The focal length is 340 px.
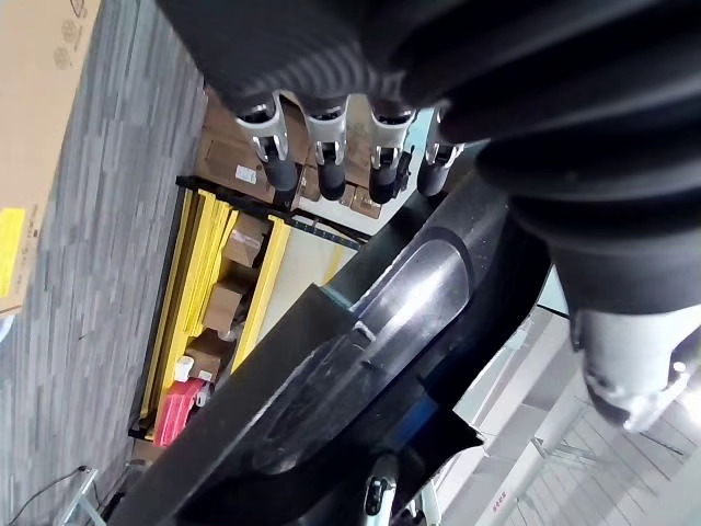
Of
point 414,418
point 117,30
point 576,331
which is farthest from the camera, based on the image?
point 117,30

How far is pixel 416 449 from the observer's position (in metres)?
0.231

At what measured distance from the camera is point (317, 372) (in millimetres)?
137

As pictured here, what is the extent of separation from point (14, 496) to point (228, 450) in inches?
66.26

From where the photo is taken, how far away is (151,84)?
1.165 metres

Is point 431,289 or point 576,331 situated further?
point 431,289

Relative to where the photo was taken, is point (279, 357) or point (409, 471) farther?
point (409, 471)

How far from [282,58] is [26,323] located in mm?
1338

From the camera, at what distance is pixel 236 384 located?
0.126 meters

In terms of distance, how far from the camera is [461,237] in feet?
0.381

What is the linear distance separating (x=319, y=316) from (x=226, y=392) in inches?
2.15

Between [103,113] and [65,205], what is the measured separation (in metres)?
0.289

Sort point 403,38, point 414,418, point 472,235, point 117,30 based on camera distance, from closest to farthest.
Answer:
point 403,38 → point 472,235 → point 414,418 → point 117,30

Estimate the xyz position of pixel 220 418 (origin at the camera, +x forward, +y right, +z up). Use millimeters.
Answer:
(123, -50, -48)

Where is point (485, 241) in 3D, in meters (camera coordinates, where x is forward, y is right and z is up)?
(0.117, 0.043, 0.014)

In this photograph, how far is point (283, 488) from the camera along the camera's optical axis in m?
0.173

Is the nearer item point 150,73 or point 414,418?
point 414,418

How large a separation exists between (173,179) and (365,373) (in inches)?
67.33

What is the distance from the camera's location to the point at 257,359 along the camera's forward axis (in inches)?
4.84

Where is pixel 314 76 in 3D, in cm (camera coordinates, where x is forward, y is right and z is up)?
(6.2, -0.8, 3.8)

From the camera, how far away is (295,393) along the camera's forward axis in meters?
0.133

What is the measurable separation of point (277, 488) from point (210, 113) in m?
1.844

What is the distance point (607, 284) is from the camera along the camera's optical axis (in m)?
0.061
